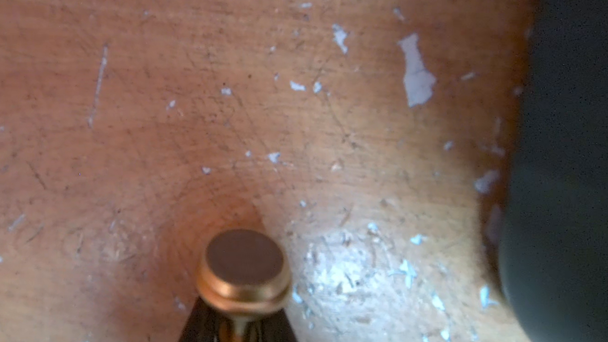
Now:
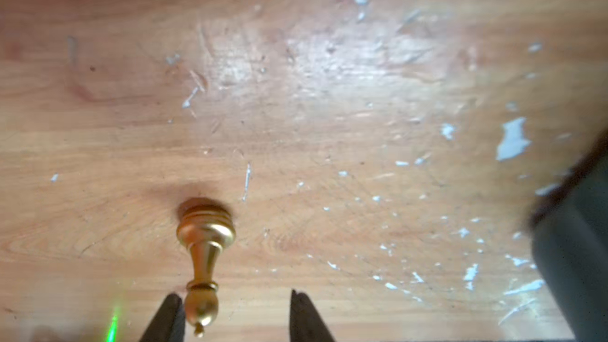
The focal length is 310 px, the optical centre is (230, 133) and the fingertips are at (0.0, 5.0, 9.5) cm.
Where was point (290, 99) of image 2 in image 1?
out of view
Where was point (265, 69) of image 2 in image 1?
out of view
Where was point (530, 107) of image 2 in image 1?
[418, 19]
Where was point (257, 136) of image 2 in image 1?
out of view
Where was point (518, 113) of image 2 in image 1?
[409, 26]
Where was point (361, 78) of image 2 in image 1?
out of view
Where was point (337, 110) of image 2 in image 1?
out of view
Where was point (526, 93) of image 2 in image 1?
out of view
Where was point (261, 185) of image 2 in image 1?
[118, 95]
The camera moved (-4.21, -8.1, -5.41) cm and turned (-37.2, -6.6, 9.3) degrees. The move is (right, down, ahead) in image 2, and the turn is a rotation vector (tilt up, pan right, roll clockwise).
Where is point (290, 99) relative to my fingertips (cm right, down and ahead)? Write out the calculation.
Match in image 1: out of view, so can't triangulate
Estimated depth: about 9.8 cm
Right of the camera = (x - centre x) * depth / focal length = (290 - 230) * 9.8 / 310 = 1.9 cm
Down from the camera = (y - centre y) * depth / focal length = (99 - 133) * 9.8 / 310 = -1.1 cm
From the fingertips = (right, down, depth) - fingertips = (1.9, -1.1, 9.8) - (0.0, 5.0, 9.5) = (1.9, -6.1, 0.3) cm
If I closed now, would that point be between the fingertips? no
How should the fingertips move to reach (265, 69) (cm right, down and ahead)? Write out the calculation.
Match in image 1: out of view, so can't triangulate
Estimated depth: about 9.1 cm
Right of the camera: about 1.0 cm
Down from the camera: about -1.7 cm
From the fingertips = (right, down, depth) - fingertips = (1.0, -1.7, 9.1) - (0.0, 5.0, 9.5) = (1.0, -6.7, -0.4) cm
If I closed now, would that point be between the fingertips? no
